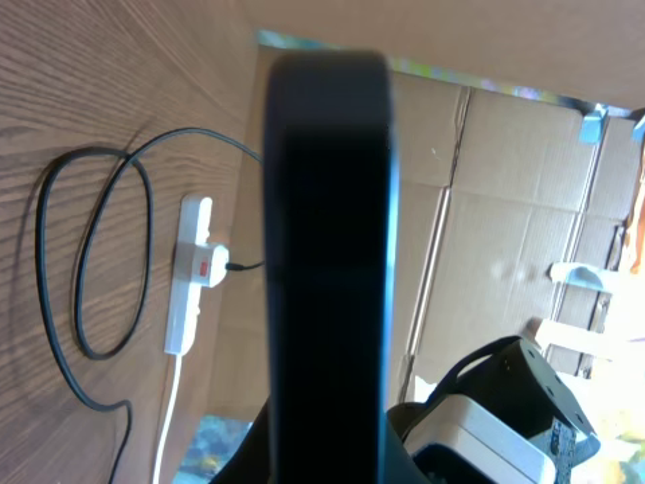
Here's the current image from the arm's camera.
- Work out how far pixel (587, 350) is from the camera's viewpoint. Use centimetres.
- About 99 centimetres
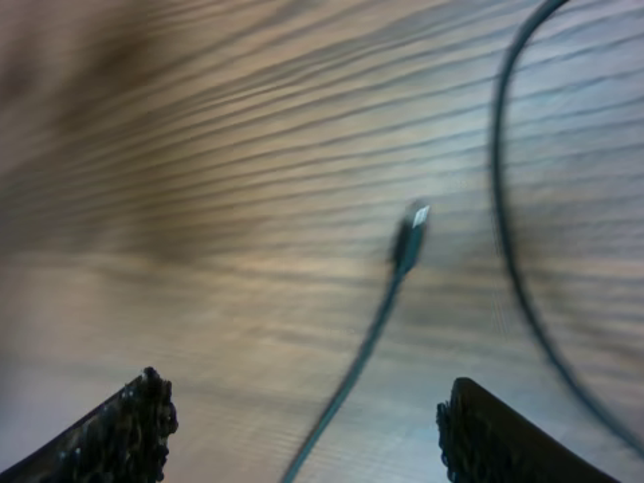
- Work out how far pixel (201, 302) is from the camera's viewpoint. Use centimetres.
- About 24 centimetres
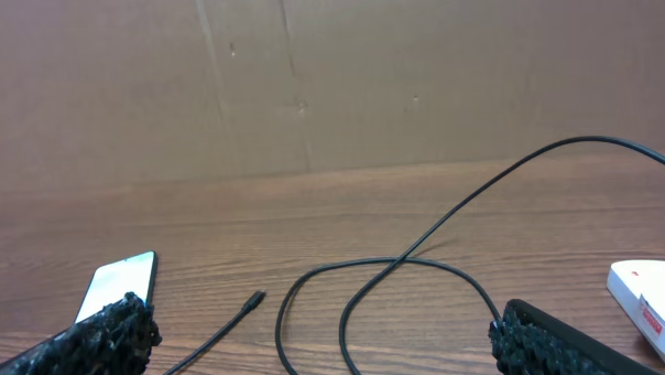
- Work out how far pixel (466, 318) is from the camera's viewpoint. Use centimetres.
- About 31 centimetres
